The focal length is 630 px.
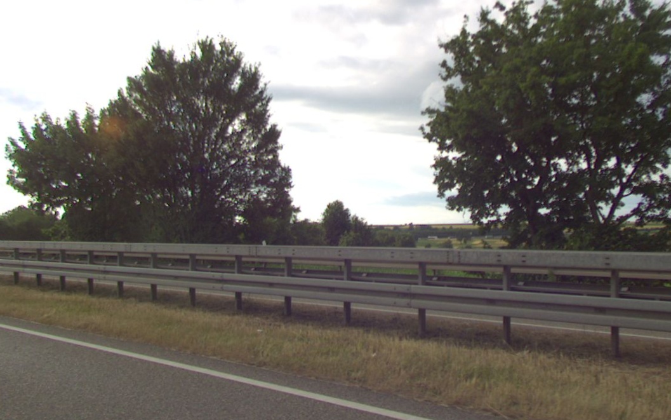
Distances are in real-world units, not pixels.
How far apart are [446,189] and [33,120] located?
1048 inches

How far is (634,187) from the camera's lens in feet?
70.0

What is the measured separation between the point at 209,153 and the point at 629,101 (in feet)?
60.1

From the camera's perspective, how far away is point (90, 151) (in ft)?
129

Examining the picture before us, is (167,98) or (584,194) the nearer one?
(584,194)

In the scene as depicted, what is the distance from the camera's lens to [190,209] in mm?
32038

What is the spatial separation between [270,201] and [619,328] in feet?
87.1

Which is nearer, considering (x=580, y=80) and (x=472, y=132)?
(x=580, y=80)

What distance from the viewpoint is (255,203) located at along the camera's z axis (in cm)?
3266

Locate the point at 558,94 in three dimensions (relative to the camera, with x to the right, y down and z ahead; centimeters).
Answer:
(707, -353, 2019)

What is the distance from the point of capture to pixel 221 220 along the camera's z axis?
107ft

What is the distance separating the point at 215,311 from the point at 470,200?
44.3ft

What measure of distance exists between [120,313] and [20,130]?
31515mm

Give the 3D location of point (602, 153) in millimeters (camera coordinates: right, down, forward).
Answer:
(8684, -1785, 20668)

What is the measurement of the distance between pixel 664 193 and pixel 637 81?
6.52 m

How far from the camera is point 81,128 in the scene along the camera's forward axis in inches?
1479

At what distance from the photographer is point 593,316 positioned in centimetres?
698

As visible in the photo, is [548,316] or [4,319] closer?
[548,316]

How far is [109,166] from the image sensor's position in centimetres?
3542

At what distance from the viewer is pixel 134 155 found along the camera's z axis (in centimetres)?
3202

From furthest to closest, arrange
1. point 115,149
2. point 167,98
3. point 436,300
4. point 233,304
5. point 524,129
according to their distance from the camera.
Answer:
point 115,149
point 167,98
point 524,129
point 233,304
point 436,300

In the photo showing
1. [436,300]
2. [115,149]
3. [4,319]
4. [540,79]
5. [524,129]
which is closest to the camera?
[436,300]

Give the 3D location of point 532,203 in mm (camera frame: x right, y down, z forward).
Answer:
(6724, -222, 21650)
